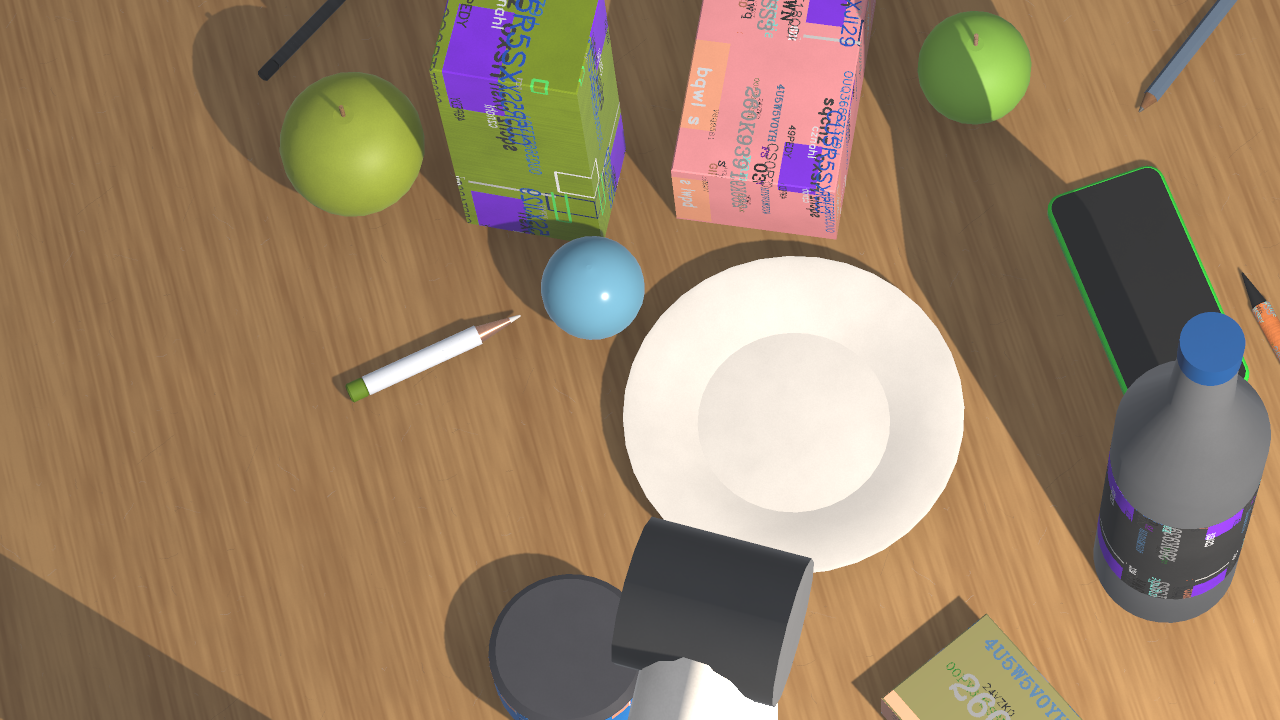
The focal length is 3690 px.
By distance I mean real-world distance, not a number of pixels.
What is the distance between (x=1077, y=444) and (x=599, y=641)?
285 mm

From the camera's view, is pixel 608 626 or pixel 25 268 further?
pixel 25 268

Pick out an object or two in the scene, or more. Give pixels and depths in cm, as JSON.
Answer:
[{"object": "bottle", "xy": [1182, 477], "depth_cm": 177.4}, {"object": "ball", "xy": [592, 287], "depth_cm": 199.1}]

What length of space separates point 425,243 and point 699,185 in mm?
164

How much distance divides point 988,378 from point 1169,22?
24.1 centimetres

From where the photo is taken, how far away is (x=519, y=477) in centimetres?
201.1

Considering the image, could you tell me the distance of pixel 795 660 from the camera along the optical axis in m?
1.962

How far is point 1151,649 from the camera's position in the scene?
195.3cm

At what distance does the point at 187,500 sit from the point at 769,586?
0.832 meters

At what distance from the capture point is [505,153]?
1968mm

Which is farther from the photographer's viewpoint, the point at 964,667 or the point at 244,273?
the point at 244,273

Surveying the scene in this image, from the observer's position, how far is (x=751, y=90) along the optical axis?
201.8 centimetres

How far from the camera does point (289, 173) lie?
2.038 metres

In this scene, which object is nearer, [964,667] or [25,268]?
[964,667]

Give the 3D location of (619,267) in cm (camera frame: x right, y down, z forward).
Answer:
(-1.1, -5.0, 199.8)

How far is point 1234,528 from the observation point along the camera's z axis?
1844 mm

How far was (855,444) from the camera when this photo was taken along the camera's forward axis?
2002mm

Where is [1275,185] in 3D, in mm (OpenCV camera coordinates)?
(353, -97, 2049)
